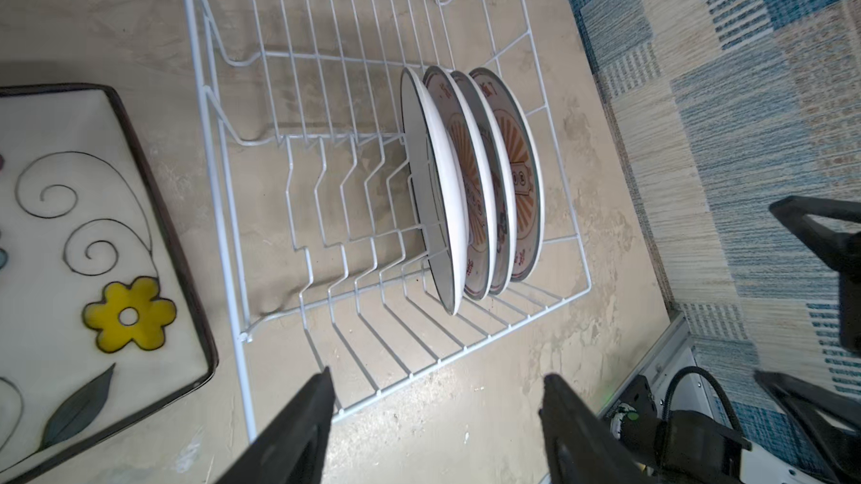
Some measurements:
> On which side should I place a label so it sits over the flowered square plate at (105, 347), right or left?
left
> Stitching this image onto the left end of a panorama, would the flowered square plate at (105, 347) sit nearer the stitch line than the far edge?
no
